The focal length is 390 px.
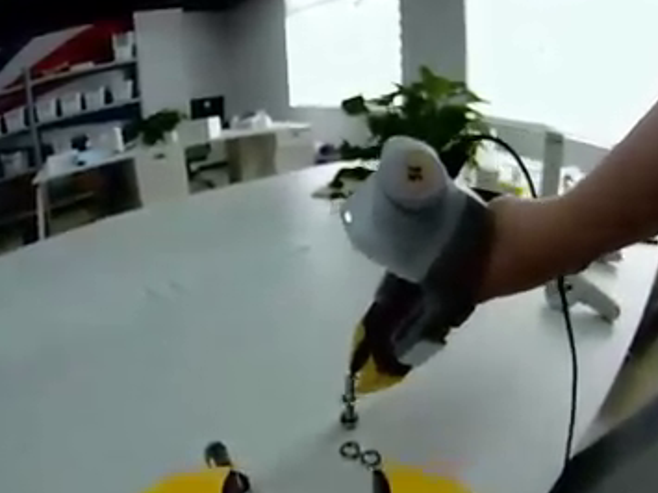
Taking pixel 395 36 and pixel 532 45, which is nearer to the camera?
pixel 532 45

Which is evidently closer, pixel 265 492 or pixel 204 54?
pixel 265 492

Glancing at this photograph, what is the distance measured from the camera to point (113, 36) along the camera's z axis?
443.4 centimetres

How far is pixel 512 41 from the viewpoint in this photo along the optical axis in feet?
7.347

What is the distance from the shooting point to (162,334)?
493mm

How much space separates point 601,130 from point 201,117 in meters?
3.586

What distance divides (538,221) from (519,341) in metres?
0.301

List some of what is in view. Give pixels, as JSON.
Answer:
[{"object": "stud", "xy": [349, 399]}]

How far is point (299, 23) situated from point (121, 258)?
4.276m

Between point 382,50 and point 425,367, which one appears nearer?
point 425,367

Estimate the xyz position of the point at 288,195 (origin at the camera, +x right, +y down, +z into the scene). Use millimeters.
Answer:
(-116, -149, 1130)

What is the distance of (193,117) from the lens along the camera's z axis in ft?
12.394

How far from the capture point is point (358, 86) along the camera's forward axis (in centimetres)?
367.8

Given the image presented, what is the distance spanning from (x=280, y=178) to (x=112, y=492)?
1181 millimetres

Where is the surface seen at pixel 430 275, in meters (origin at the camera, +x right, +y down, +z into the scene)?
(0.061, 0.016, 0.230)

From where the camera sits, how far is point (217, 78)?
18.239 feet

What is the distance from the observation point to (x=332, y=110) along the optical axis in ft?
13.313

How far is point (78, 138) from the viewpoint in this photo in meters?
4.557
